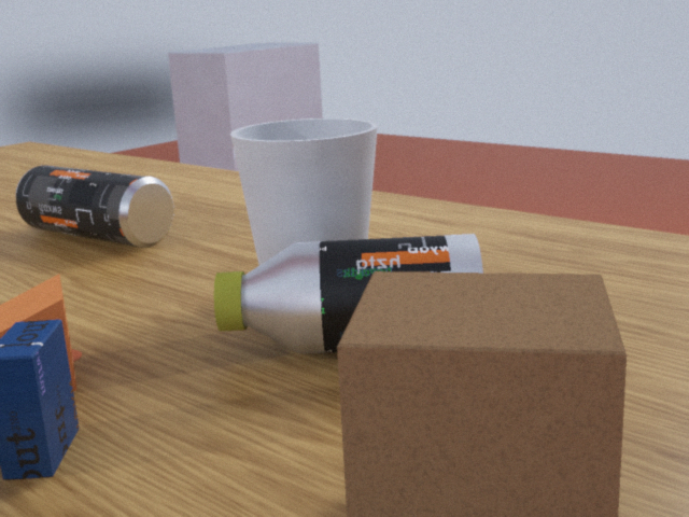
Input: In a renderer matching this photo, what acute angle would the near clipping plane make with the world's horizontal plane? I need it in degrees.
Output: 73
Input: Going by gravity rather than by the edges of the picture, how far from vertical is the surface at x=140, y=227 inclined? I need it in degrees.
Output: 0
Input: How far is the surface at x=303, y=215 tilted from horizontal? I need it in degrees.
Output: 83
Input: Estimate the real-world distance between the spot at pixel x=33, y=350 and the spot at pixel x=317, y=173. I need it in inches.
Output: 7
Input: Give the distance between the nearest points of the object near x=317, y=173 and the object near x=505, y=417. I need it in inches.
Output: 6
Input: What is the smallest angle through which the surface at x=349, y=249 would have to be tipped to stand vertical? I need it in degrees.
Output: 75
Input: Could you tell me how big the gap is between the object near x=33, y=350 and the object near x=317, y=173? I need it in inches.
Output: 6
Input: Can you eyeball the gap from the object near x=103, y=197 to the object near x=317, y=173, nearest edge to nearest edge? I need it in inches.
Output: 5
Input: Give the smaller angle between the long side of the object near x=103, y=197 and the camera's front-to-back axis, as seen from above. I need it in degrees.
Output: 54
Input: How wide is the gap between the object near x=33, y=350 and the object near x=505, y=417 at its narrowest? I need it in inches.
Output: 5
